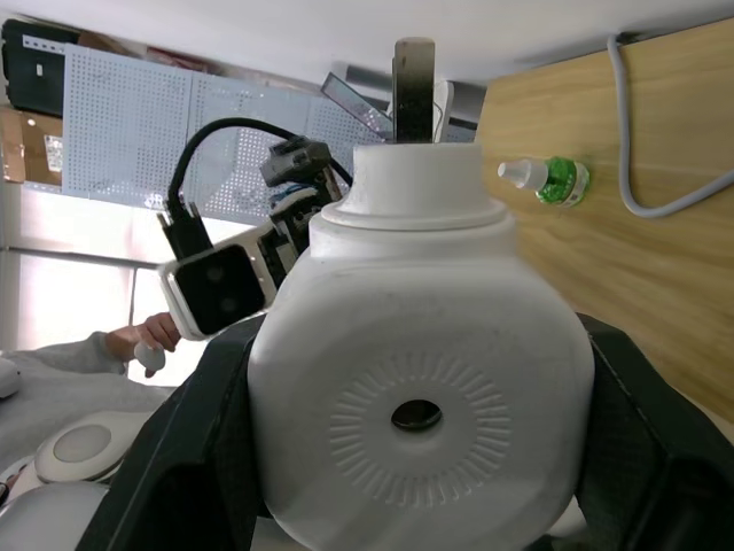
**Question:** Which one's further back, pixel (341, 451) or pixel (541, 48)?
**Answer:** Pixel (541, 48).

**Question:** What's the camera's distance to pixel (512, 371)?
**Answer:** 6.9 cm.

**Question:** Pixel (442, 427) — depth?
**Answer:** 7.4 cm.

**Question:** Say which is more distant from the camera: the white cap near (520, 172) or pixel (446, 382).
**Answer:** The white cap near (520, 172).

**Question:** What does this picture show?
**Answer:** A gripper's dark jaws hold a white plastic object close to the camera, with a wooden surface, a small bottle, perforated panels and a person's arm in the background.

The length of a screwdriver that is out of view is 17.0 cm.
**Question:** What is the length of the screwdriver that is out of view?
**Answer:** The screwdriver is 17.0 cm long.

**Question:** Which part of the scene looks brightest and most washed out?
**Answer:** The window area on the left is the brightest and looks washed out.

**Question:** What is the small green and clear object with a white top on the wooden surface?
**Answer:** It is a small bottle.

